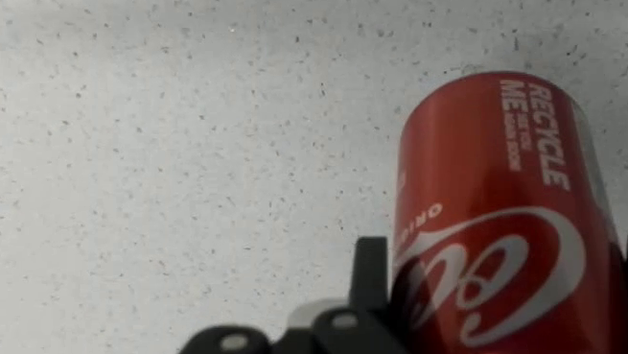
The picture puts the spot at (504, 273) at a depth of 13.5 cm.
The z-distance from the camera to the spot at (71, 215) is 41.7 cm.
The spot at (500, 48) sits 31.1 cm from the camera.
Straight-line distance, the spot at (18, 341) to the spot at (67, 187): 15.3 cm.
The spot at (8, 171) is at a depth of 40.5 cm.
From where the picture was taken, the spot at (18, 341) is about 49.5 cm away.
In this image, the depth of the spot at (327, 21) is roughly 31.9 cm.
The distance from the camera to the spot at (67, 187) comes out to 40.4 cm.
